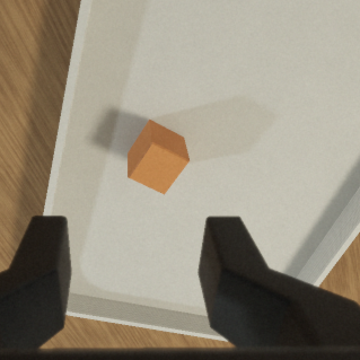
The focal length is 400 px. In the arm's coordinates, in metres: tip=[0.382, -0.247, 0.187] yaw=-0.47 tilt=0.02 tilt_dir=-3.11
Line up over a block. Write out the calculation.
Block: at (157, 157)
Going straight down, the gripper lands at: (132, 97)
Offset right in the picture: about 0.012 m
Offset up in the picture: about -0.020 m
Picture right, in the arm's axes = (cos(yaw), sin(yaw)) = (cos(-0.47), sin(-0.47)) = (0.892, -0.453)
Picture up, in the arm's axes = (-sin(yaw), cos(yaw)) = (0.453, 0.892)
Move = offset right * picture right + offset up * picture up = 0.012 * (0.892, -0.453) + (-0.020) * (0.453, 0.892) = (0.002, -0.023) m
New position = tip + move = (0.382, -0.247) + (0.002, -0.023) = (0.384, -0.270) m
Length of the move = sqrt(0.002^2 + (-0.023)^2) = 0.023 m
Lined up already (within 0.02 m)? 0.023 >= 0.02, so no
